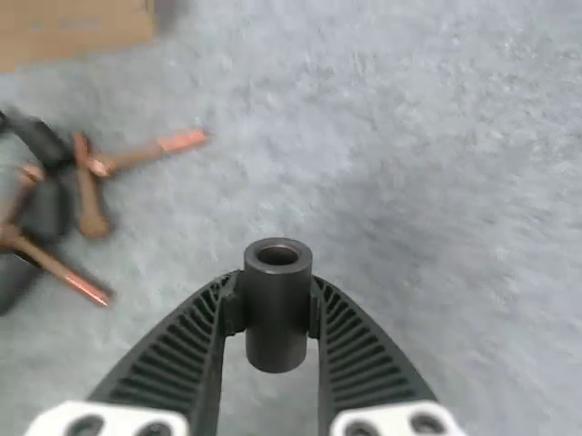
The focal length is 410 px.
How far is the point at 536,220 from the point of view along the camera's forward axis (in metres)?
0.291

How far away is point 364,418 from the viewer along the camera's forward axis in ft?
0.243

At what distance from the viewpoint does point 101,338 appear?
246mm

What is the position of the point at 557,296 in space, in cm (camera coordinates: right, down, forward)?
(17.3, 5.2, 27.6)

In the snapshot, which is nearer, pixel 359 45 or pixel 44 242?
pixel 44 242

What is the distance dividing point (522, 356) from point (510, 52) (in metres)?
0.234

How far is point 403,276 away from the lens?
0.271 metres

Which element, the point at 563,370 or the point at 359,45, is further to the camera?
the point at 359,45

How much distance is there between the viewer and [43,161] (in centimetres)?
25.7

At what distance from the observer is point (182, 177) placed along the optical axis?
0.278 metres

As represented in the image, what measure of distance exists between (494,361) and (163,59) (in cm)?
30.7

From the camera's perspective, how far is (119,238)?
0.263 meters

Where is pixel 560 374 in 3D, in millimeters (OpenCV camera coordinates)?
(166, 99, 260)

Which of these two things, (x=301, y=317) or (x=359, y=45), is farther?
(x=359, y=45)

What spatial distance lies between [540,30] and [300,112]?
21.9 cm

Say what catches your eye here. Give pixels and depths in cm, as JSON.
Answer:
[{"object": "sleeve", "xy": [276, 300], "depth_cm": 11.9}]

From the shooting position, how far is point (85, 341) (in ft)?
0.802

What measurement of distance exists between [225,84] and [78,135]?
10.5 cm
